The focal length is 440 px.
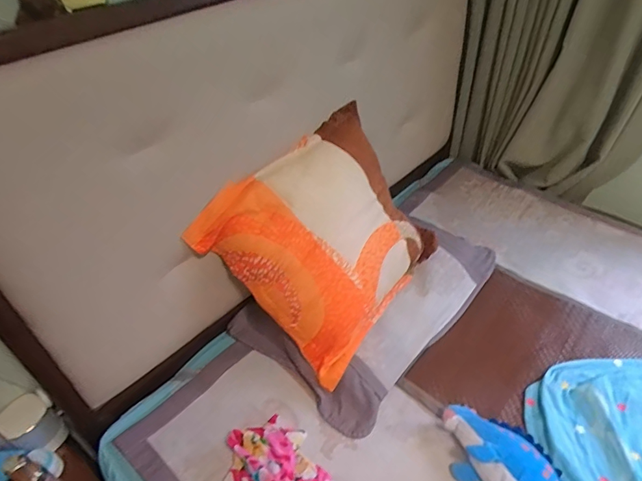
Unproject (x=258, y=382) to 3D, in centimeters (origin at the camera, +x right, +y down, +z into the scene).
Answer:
(-14.7, 33.2, 102.6)

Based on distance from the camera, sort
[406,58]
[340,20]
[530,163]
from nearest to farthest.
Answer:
[340,20] → [406,58] → [530,163]

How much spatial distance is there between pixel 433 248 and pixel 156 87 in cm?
80.8

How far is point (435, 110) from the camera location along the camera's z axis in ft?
4.618

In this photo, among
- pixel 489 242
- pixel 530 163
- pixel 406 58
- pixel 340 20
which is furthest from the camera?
pixel 530 163

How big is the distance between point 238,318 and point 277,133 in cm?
48.5

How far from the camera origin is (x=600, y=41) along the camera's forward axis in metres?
1.172

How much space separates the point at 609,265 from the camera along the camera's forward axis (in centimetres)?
126.5

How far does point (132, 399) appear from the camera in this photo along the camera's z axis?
97.4cm

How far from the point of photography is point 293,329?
0.986m

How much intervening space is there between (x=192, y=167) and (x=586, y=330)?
1.026m

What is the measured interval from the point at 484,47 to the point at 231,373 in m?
1.265

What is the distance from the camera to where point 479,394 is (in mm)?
998

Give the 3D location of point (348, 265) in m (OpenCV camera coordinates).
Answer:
(0.061, 0.055, 0.976)

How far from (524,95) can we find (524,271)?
55.6 cm

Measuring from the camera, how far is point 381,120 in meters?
1.277

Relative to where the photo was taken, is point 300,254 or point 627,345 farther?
point 627,345

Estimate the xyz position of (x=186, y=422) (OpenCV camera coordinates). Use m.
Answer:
(-0.295, 0.401, 0.961)

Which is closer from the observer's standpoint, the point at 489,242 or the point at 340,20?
the point at 340,20

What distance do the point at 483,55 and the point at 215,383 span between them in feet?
4.262

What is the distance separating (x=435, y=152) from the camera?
155.5 cm

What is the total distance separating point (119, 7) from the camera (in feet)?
2.204

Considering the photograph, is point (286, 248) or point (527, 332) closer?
point (286, 248)
